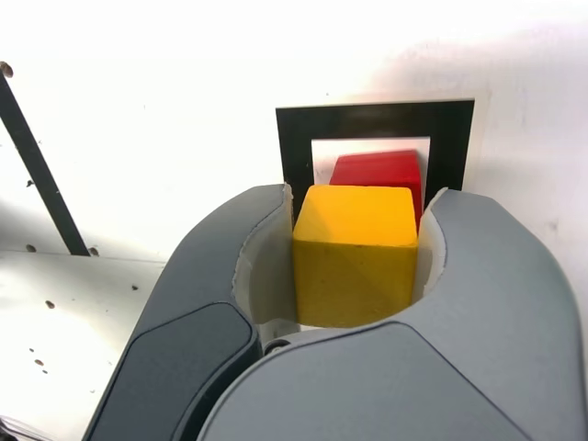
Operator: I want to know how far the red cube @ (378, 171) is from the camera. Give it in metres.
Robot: 0.168 metres.
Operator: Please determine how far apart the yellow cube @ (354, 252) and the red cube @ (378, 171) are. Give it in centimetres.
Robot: 6.9 centimetres.
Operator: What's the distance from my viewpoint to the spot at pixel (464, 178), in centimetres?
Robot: 18.7 centimetres.
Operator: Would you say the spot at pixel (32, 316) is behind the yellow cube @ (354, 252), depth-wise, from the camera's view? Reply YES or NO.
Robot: YES.
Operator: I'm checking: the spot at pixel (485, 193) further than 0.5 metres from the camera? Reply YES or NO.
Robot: NO.
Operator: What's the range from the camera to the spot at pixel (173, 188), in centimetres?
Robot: 23.3 centimetres.
